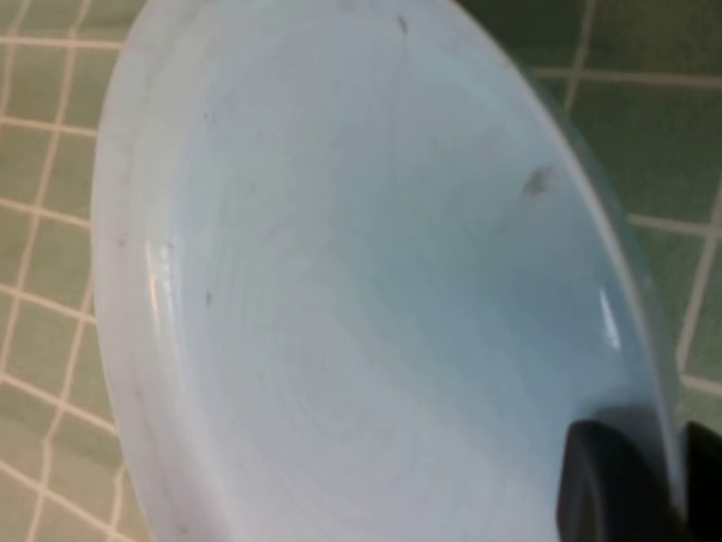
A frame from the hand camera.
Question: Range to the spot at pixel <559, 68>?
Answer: 24.2 cm or so.

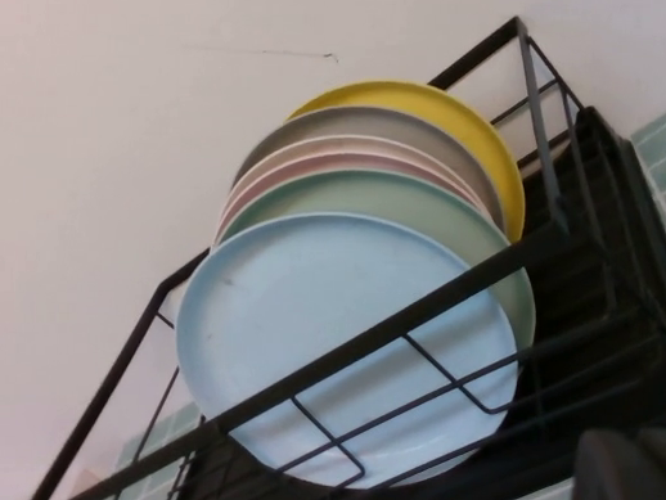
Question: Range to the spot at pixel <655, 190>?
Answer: 46.9 cm or so.

